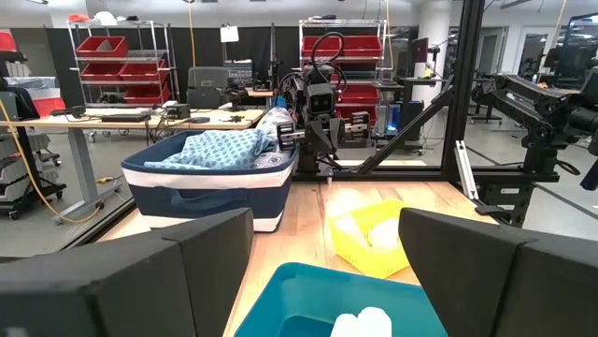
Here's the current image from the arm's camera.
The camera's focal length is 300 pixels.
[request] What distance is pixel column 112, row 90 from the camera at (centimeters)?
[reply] Approximately 423.8 cm
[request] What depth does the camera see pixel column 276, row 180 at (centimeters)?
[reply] Approximately 47.2 cm
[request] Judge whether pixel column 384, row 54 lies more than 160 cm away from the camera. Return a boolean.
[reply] True
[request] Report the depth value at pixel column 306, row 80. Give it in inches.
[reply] Approximately 24.1 in
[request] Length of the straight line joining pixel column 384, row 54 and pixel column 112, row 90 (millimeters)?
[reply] Approximately 3790 mm
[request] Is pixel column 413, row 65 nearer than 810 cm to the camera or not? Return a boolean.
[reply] True
